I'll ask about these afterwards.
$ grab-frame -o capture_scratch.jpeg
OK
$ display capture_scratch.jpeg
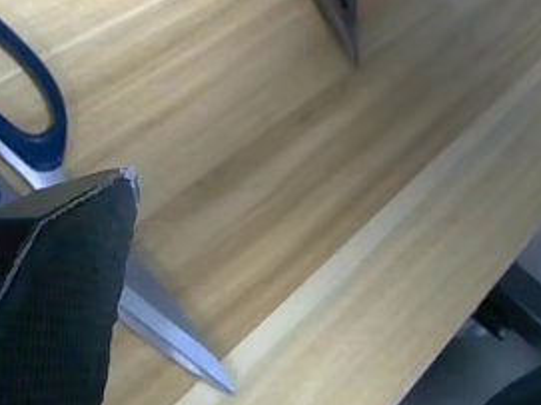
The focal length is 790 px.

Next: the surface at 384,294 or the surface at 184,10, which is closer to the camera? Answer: surface at 384,294
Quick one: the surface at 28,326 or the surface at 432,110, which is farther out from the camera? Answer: surface at 432,110
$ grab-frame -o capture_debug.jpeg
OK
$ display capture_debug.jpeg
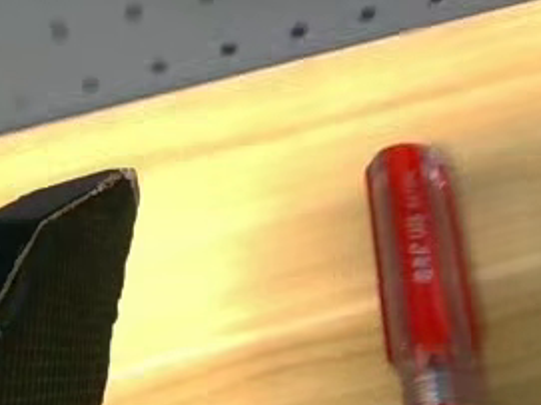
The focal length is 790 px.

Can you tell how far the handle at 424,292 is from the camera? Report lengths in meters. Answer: 0.194
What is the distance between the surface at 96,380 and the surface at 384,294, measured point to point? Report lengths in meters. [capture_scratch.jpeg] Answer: 0.212
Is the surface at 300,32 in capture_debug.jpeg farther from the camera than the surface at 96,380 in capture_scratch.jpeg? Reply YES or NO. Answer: YES
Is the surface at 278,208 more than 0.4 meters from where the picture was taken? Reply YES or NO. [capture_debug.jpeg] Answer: NO
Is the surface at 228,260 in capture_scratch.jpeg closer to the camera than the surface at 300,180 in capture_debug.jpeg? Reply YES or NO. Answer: NO
